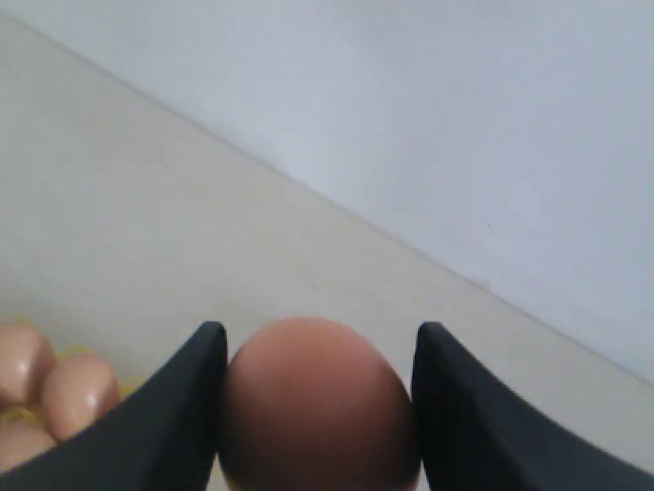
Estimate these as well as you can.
Question: Taking 0.8 m as the threshold, is point (x=616, y=239) beyond it from the camera?
Answer: no

Question: So how far is point (x=241, y=427) from the sixteenth egg located at (x=317, y=409)?
Answer: 0.015 m

Question: Is distance camera to point (x=376, y=201) smaller than 0.21 m?
Answer: no

Question: How much distance separates the camera from the sixteenth egg located at (x=317, y=409)?
Answer: 0.091 m

Question: which one is more distant point (x=30, y=52) or point (x=373, y=313)
Answer: point (x=30, y=52)

Question: Tell me the distance between the camera and point (x=166, y=67).
Answer: 0.566 m

Question: Could you figure out which of point (x=241, y=427) and point (x=340, y=162) is farther away?
Answer: point (x=340, y=162)

